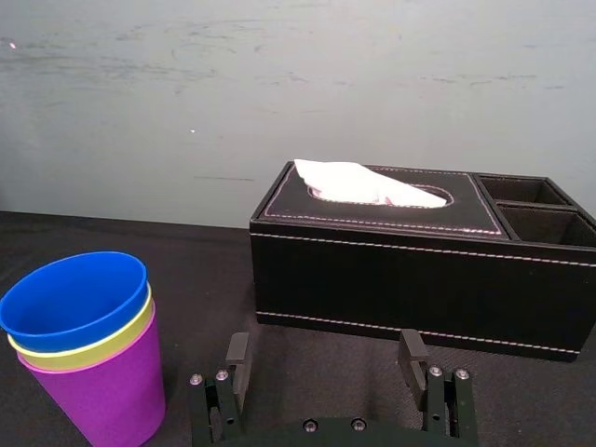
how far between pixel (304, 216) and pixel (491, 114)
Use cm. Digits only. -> 45.4
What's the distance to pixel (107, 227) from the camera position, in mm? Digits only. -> 438
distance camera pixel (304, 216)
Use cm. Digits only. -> 25.8
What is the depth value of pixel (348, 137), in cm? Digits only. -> 61.9
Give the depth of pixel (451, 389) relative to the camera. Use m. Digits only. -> 0.148
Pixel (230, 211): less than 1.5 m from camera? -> Yes
